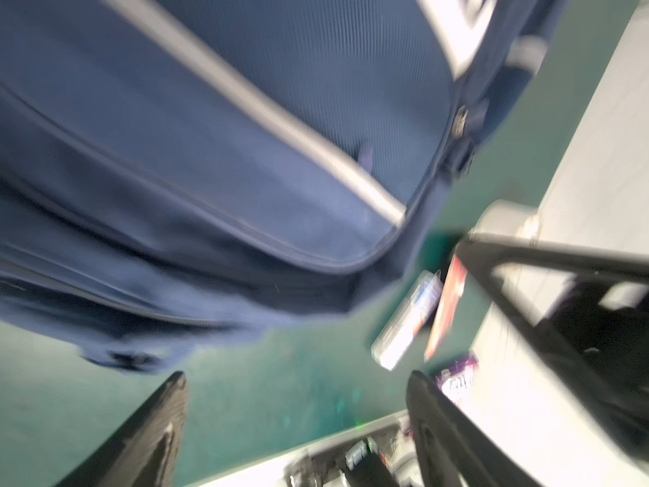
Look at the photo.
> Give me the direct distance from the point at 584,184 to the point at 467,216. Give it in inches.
11.6 inches
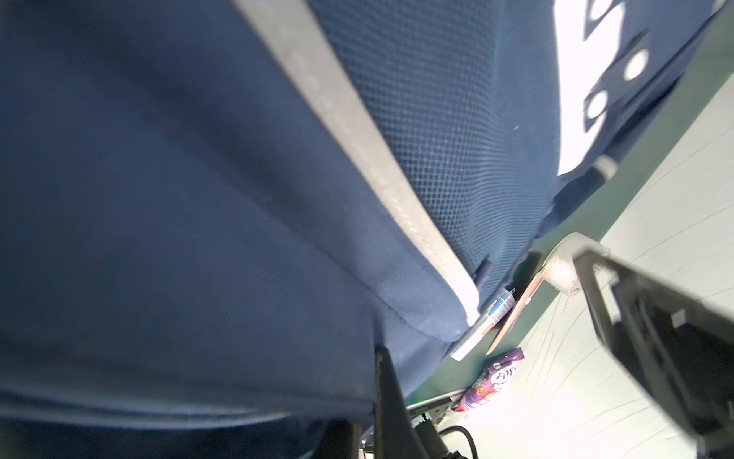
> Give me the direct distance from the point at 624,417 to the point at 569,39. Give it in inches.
27.0 inches
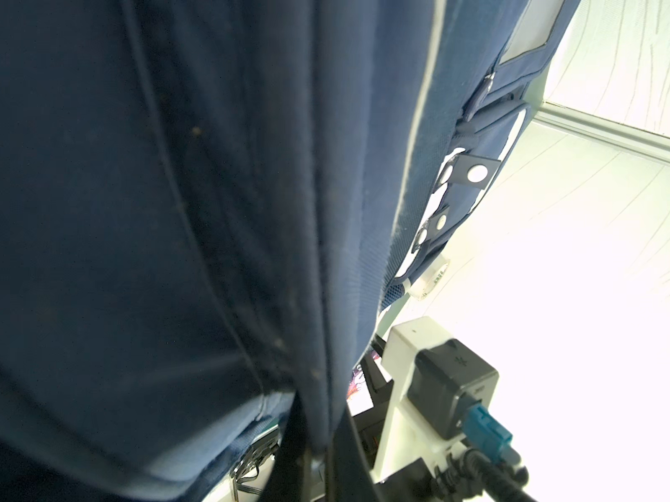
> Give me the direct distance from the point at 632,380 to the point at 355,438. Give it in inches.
28.5 inches
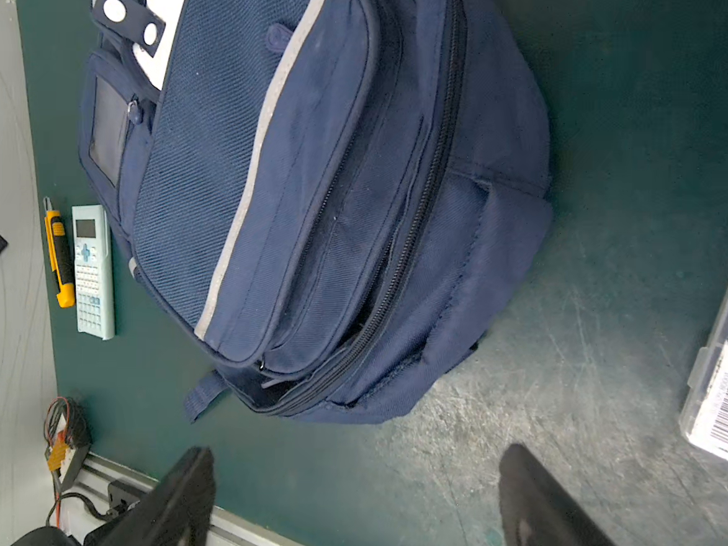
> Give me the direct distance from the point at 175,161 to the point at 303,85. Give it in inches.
5.2 inches
